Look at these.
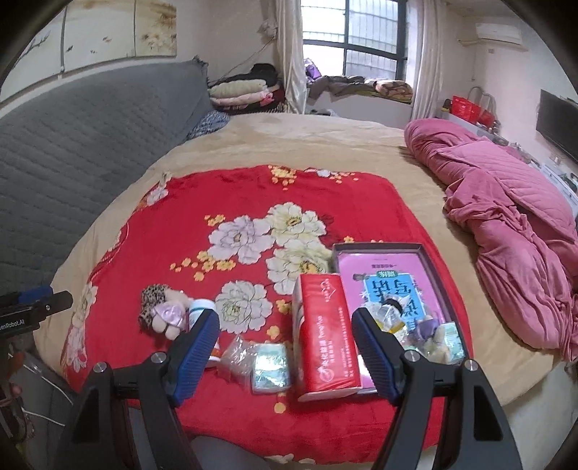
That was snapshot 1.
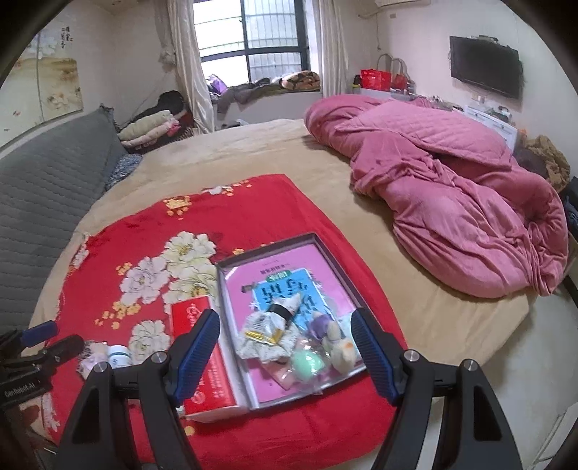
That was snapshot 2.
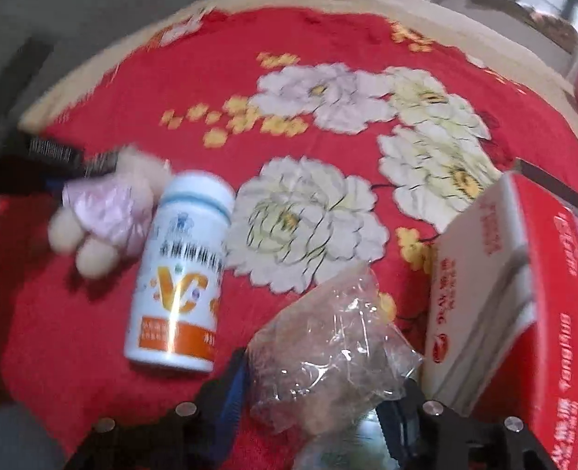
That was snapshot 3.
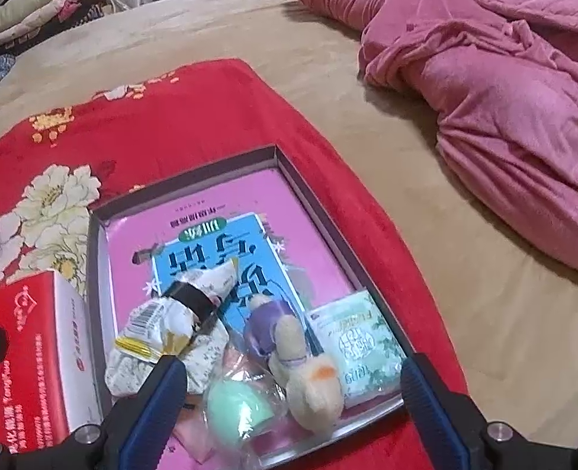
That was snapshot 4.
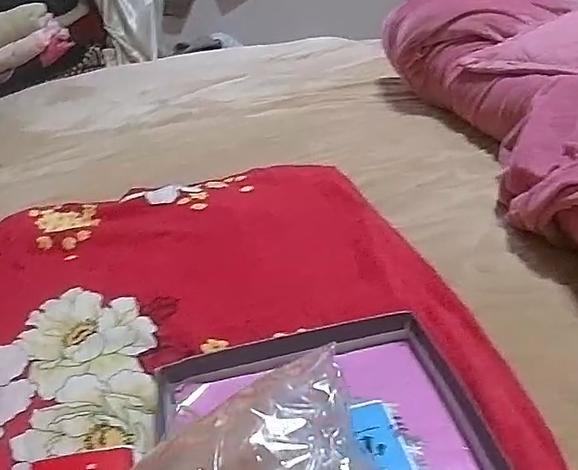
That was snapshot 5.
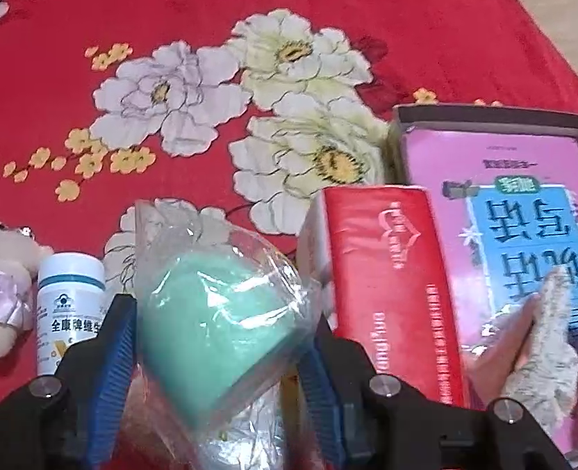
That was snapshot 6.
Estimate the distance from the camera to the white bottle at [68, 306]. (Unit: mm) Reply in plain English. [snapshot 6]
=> Its depth is about 238 mm.
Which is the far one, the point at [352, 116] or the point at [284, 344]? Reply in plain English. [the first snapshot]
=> The point at [352, 116] is further away.
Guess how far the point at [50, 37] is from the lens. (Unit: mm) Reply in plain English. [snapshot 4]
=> Its depth is about 1342 mm.
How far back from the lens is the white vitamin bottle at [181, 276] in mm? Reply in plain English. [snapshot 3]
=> That's 129 mm.
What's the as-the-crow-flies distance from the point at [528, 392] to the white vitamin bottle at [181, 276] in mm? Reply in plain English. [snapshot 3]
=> About 155 mm.
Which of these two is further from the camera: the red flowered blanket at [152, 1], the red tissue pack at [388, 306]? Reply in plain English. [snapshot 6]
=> The red flowered blanket, by depth.
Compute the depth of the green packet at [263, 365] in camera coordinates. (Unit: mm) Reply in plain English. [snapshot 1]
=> I'd say 289 mm.
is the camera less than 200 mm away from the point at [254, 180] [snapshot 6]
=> no
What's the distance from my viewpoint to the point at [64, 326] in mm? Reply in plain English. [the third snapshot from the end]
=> Roughly 222 mm.
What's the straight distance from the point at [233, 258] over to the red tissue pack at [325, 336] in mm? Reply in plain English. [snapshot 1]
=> About 279 mm, straight-line.
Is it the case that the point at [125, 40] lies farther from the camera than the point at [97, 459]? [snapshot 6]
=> yes
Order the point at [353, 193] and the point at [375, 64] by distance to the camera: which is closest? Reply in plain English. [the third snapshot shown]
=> I'd say the point at [353, 193].
